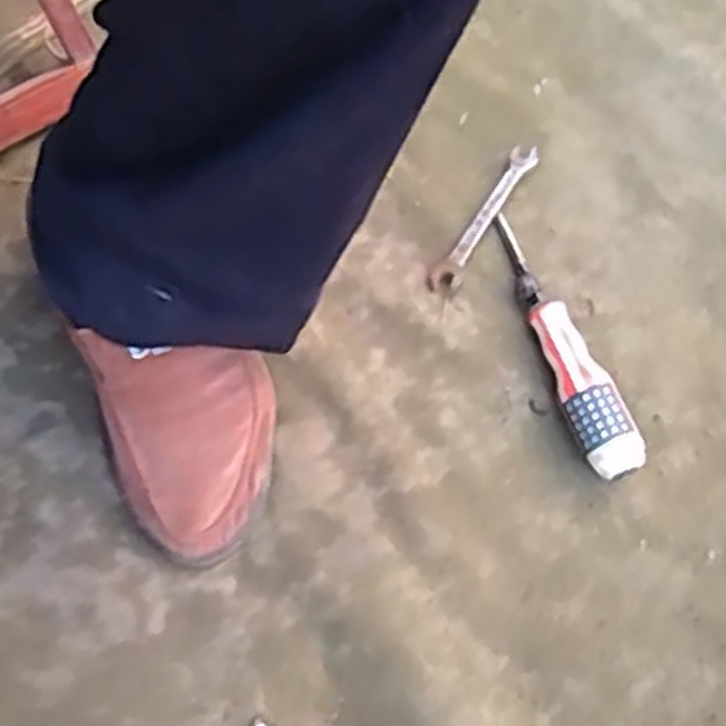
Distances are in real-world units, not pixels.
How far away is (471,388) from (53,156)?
0.904 feet

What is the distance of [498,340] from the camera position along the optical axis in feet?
2.015

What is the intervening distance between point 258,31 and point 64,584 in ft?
1.202

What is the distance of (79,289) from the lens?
0.516 meters

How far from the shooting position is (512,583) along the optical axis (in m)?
0.560

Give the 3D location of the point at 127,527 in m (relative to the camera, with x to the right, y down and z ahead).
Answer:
(-0.136, 0.095, 0.577)

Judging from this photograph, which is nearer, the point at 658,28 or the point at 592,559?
the point at 592,559

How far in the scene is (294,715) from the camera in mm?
542

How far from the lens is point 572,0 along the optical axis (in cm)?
67.8

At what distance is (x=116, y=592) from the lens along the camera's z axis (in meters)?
0.568

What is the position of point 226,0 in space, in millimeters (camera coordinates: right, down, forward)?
(-46, -123, 329)

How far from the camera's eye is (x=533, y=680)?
54.6cm

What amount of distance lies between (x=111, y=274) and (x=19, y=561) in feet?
0.640

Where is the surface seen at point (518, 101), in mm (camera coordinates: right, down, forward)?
(108, -183, 675)

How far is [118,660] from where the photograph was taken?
0.558m

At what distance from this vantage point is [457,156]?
2.168ft

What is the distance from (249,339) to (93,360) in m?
0.088

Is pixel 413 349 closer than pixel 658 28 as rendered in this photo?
Yes

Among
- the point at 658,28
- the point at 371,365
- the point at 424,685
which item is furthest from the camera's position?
the point at 658,28

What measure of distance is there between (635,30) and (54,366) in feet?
1.515

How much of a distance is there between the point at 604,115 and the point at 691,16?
11.3 cm

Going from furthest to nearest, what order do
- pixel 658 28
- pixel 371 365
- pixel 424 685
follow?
pixel 658 28 → pixel 371 365 → pixel 424 685

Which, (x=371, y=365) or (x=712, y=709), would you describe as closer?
(x=712, y=709)
